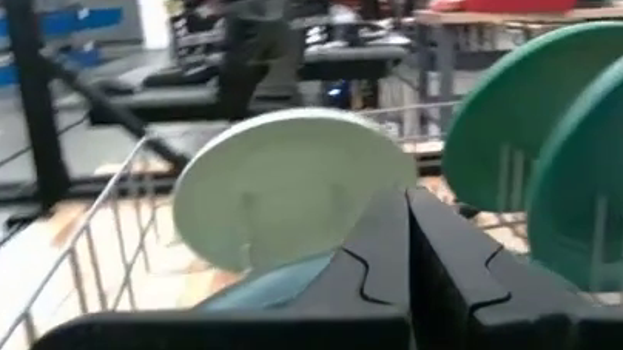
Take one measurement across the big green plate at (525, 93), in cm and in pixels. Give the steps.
Real size: about 22.2 cm
Opposite edges: (458, 199), (592, 22)
Size in pixels = sqrt((592 - 458)^2 + (199 - 22)^2) = 222 px
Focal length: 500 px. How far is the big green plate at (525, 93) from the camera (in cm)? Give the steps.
Distance from the camera = focal length * real size / size in pixels = 500 * 22.2 / 222 = 50.0 cm
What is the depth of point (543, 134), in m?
0.527
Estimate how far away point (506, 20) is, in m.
2.566
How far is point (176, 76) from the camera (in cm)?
122.2
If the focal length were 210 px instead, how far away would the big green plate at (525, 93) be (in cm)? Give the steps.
Distance from the camera = focal length * real size / size in pixels = 210 * 22.2 / 222 = 21.0 cm
